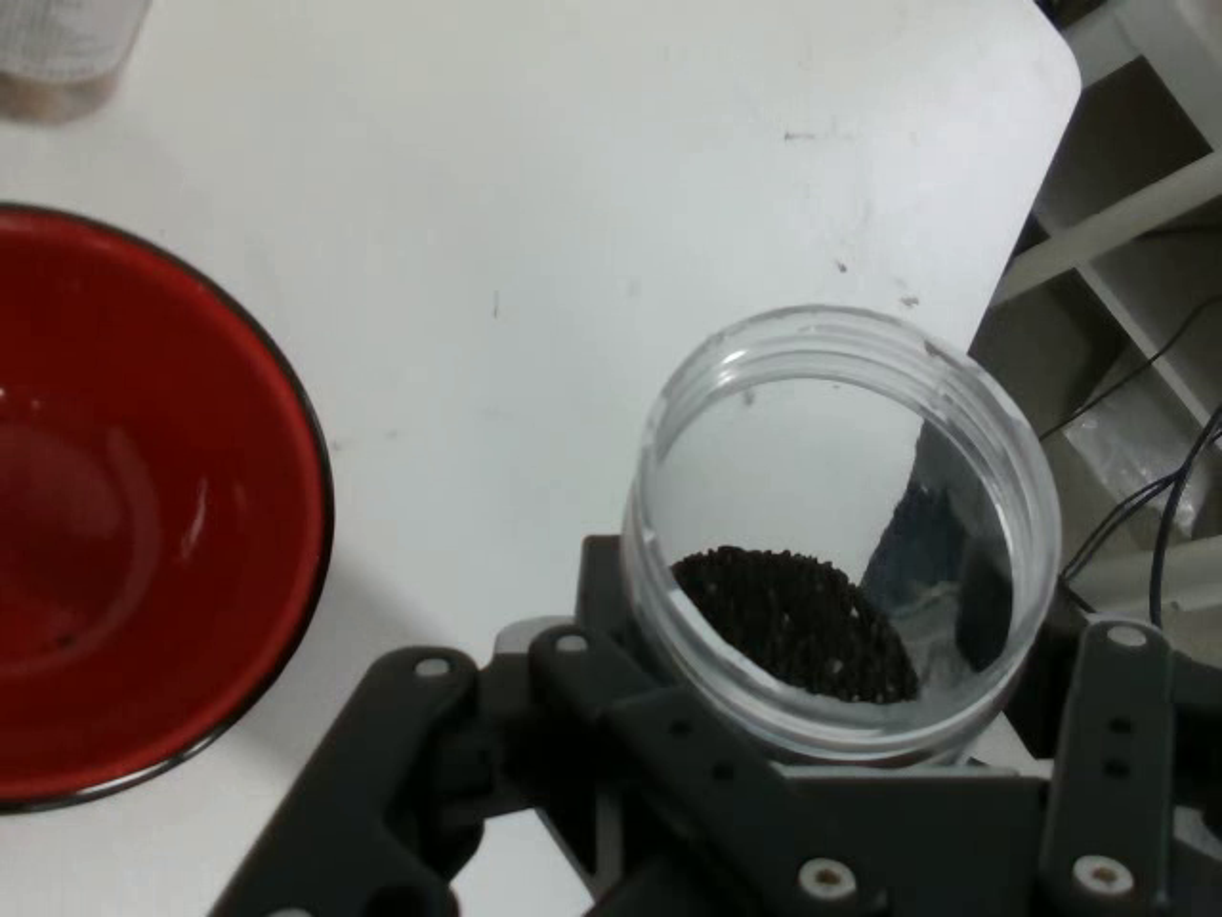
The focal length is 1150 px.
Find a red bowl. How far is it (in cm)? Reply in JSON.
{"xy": [167, 516], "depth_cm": 35.1}
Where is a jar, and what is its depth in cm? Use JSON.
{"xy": [65, 48], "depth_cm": 33.8}
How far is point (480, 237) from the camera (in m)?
0.456
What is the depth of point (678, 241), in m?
0.514
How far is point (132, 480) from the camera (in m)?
0.350
